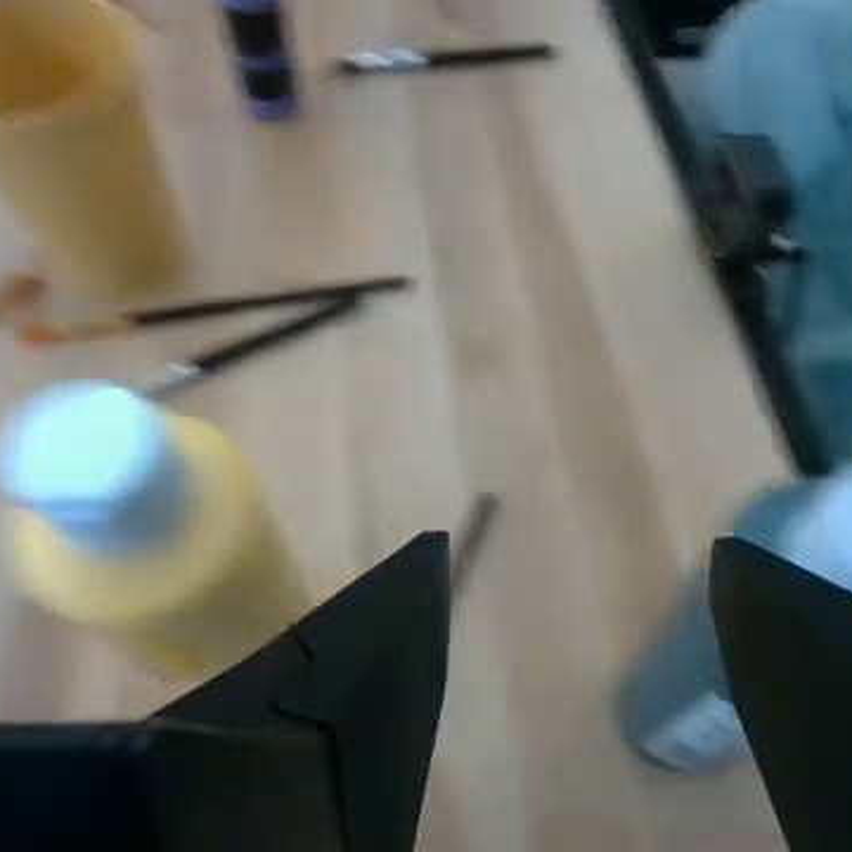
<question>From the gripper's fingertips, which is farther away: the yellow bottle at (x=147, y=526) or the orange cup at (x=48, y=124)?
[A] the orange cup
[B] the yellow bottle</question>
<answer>A</answer>
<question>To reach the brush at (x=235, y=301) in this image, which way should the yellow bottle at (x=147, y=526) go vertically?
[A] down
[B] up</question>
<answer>B</answer>
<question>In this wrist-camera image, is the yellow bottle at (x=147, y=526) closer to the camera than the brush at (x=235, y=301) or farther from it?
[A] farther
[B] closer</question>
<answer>B</answer>
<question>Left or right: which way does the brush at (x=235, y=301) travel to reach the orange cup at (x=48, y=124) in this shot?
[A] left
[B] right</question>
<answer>A</answer>
